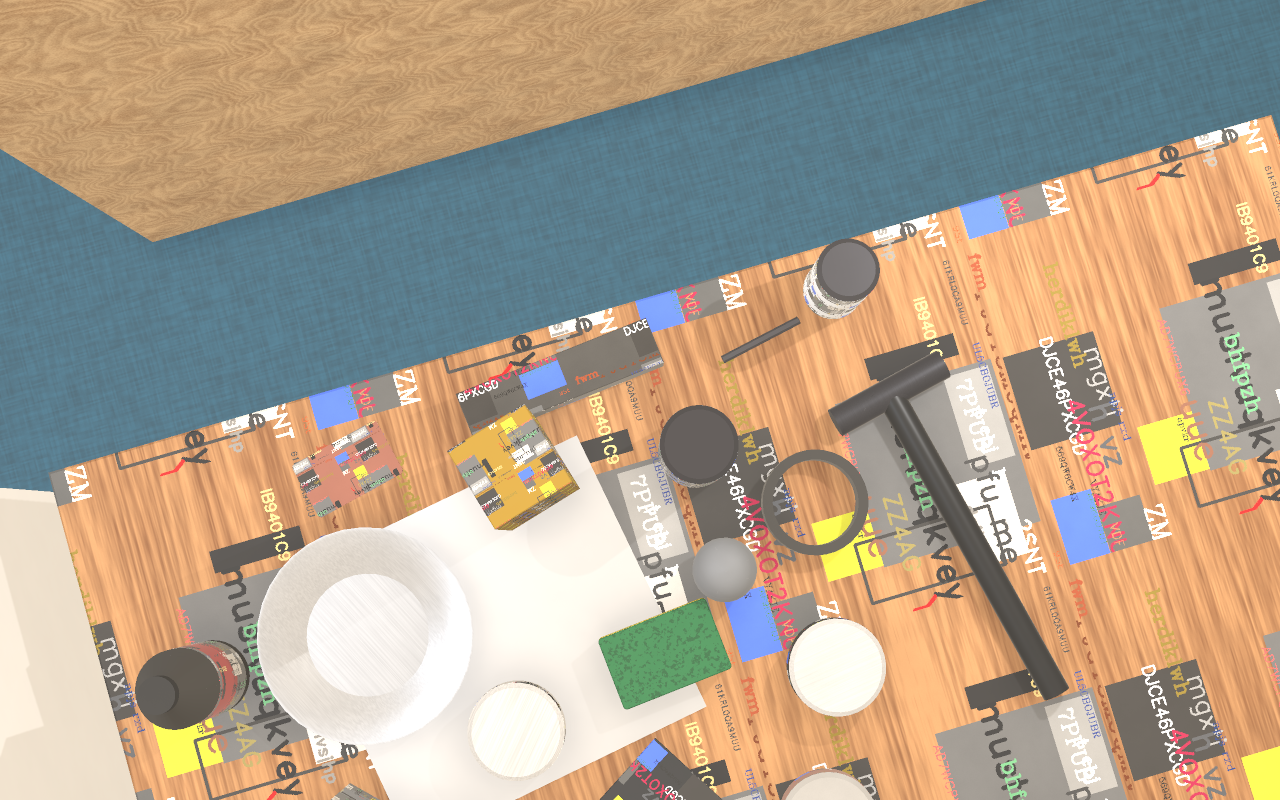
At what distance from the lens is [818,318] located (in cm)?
168.4

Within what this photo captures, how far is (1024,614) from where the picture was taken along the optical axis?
1.642 metres

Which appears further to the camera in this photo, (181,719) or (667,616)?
(667,616)

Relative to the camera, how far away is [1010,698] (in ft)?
5.444

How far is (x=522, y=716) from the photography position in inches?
63.78

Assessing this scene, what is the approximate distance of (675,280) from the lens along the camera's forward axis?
96.38 inches

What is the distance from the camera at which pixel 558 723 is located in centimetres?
162.0

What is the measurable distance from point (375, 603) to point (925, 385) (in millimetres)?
526

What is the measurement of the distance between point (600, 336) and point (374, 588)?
301 millimetres

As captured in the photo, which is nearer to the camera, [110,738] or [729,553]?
[729,553]

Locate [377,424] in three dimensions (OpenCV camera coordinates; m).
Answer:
(-0.236, 0.022, 1.676)

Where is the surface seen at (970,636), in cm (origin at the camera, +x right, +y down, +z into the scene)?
(29.5, 21.1, 166.3)

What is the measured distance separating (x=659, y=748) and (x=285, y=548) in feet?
1.240

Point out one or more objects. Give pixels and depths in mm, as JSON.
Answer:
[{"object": "plate", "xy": [365, 636], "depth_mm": 1656}]

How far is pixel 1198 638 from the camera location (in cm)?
166.4

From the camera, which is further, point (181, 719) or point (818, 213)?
point (818, 213)

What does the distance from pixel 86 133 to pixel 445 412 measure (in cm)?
52.8

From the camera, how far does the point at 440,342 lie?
2442 mm
